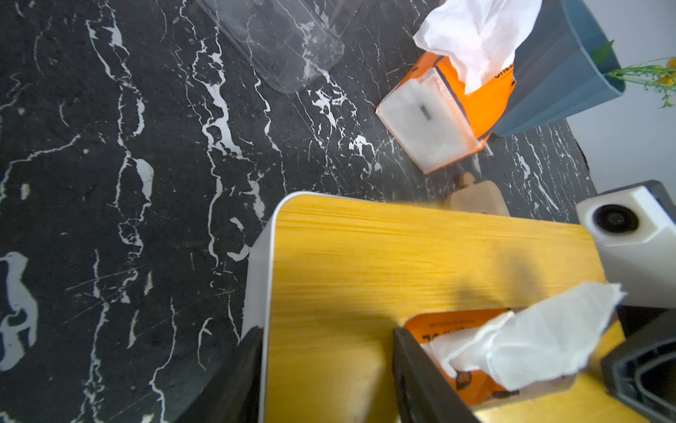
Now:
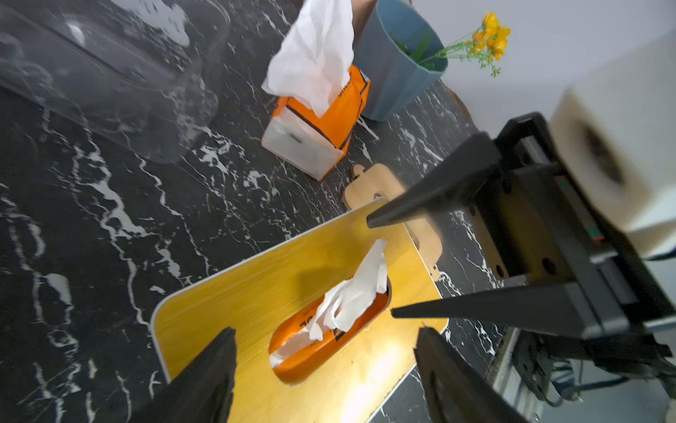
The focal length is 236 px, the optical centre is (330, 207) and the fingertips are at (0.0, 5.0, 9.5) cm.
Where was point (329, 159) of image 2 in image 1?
[455, 150]
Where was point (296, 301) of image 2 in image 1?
[443, 296]
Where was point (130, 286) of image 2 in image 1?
[212, 207]
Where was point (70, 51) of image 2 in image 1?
out of view
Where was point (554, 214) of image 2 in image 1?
out of view
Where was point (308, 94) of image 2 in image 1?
[466, 58]
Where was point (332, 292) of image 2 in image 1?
[499, 320]
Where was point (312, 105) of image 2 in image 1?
[467, 76]
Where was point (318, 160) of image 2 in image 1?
[440, 147]
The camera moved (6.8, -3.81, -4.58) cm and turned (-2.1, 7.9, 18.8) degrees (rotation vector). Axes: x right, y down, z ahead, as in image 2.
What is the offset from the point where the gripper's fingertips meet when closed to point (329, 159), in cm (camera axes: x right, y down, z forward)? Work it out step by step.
Match in image 1: (455, 150)
Lens distortion: small
With the camera's turn undone = (455, 150) rotated by (2.1, -7.9, -18.8) degrees = (393, 114)
Shift in x = 393 - 329 = 64 px
Pixels from centre = 393 - 330 = 63 px
Depth = (focal length * move right - pixels from centre * move ahead) / shift = (236 * 6.8 - 63 * (-4.58)) / 64 = (1604.8 - (-288.54)) / 64 = 1893.34 / 64 = 29.6 cm
Right of the camera ~ -0.2 cm
Down from the camera ~ -5.5 cm
Offset = (right, down, depth) - fingertips = (-0.2, -5.5, 29.6) - (0.0, 5.0, 9.5) = (-0.2, -10.5, 20.1) cm
If I closed now, would that point be between the fingertips? no
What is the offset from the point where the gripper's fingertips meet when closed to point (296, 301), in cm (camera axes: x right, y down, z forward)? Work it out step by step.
Match in image 1: (443, 296)
Lens distortion: small
With the camera's turn undone = (443, 296) rotated by (2.1, -7.9, -18.8) degrees = (424, 248)
Shift in x = 424 - 296 = 128 px
Pixels from centre = 424 - 330 = 94 px
Depth = (focal length * move right - pixels from centre * move ahead) / shift = (236 * 6.8 - 94 * (-4.58)) / 128 = (1604.8 - (-430.52)) / 128 = 2035.32 / 128 = 15.9 cm
Right of the camera ~ -2.3 cm
Down from the camera ~ 6.0 cm
Offset = (right, down, depth) - fingertips = (-2.3, 6.0, 15.9) - (0.0, 5.0, 9.5) = (-2.3, 1.0, 6.4) cm
If I closed now, would that point be between the fingertips? no
